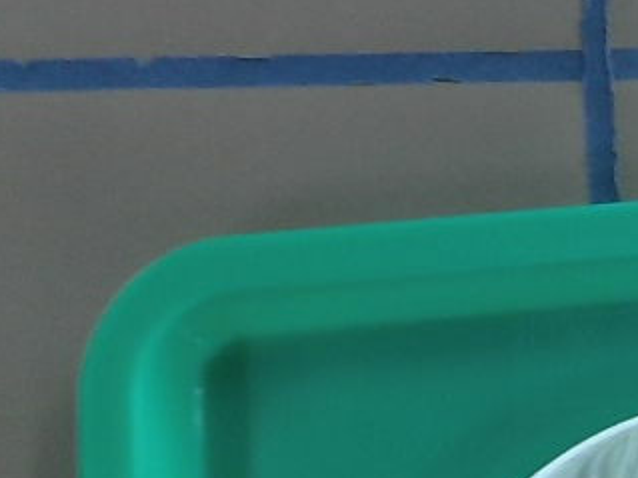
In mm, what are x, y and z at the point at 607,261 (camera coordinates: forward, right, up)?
(231, 73, -6)

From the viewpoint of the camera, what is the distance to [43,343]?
0.875ft

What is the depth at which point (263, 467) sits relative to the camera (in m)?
0.25

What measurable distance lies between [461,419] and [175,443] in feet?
0.25

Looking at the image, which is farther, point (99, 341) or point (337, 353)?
point (337, 353)

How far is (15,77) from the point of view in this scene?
0.28m

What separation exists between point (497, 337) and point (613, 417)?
0.04 metres

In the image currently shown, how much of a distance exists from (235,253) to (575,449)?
101mm

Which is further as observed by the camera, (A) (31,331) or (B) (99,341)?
(A) (31,331)

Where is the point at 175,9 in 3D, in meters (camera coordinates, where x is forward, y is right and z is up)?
(0.278, -0.041, 0.067)

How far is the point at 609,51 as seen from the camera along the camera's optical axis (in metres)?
0.27

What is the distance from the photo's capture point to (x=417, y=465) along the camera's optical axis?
25.1 cm

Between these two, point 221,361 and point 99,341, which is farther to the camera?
point 221,361

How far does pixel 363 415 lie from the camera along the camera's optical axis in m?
0.25

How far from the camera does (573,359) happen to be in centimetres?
25.5

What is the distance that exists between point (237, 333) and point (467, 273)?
0.06m

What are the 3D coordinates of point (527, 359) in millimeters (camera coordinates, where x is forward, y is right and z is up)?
(255, 58, -34)

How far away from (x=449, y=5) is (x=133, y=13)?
0.302 ft

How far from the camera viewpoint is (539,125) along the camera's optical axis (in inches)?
10.64

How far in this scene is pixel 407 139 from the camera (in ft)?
0.89

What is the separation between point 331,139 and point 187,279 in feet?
0.22
